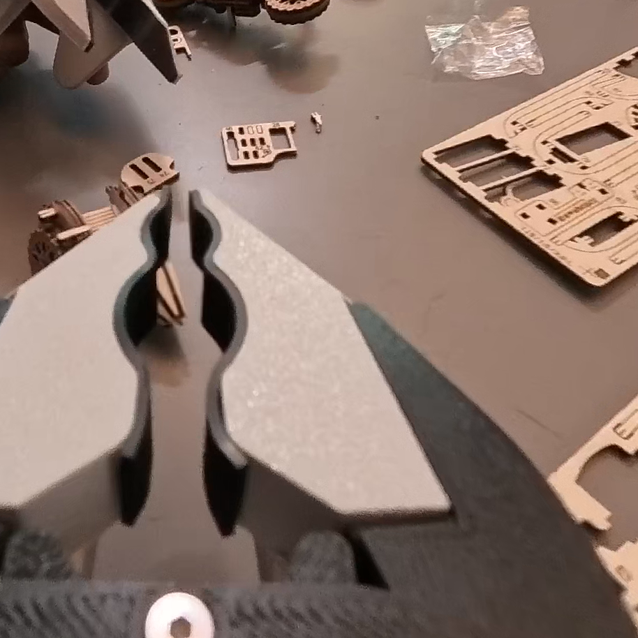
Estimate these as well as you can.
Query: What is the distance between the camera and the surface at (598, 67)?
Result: 32.9 cm
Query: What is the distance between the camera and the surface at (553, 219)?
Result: 26.0 cm
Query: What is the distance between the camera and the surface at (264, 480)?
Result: 7.2 cm
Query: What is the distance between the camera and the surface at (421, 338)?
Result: 22.8 cm
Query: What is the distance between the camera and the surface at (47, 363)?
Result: 7.6 cm
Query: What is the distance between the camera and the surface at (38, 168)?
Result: 24.4 cm
